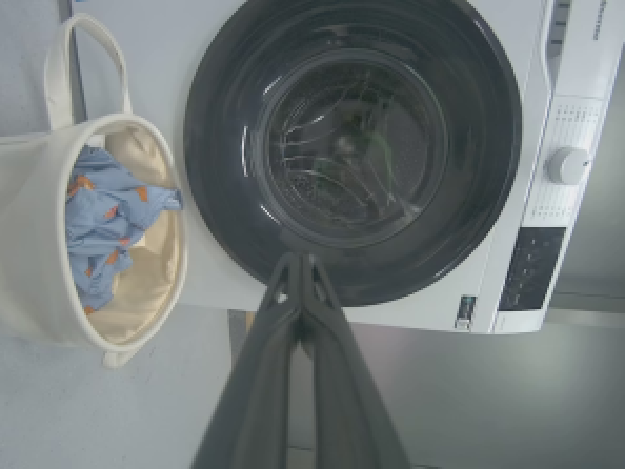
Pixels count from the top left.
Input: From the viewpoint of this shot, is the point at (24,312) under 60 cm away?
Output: yes
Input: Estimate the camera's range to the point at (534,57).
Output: 37.9 cm
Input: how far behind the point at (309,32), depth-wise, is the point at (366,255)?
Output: 8.4 cm
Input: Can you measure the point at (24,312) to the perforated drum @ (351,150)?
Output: 46.8 cm
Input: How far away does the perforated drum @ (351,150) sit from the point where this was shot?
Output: 51.6 cm
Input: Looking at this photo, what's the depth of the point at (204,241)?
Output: 55.6 cm
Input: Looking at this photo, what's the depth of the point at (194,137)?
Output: 45.8 cm
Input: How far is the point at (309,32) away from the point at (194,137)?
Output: 22.3 cm
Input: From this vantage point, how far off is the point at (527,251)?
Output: 46.9 cm
